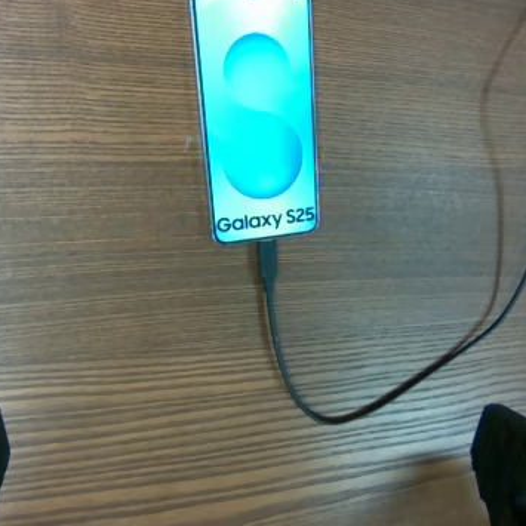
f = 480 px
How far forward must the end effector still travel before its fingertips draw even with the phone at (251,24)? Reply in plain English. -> Measured along the approach axis, the fingertips are short of the phone at (251,24) by 0.232 m.
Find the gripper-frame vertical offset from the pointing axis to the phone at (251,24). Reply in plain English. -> For the arm to point straight at the phone at (251,24), its up/down shift in the end effector's frame is 0.073 m up.
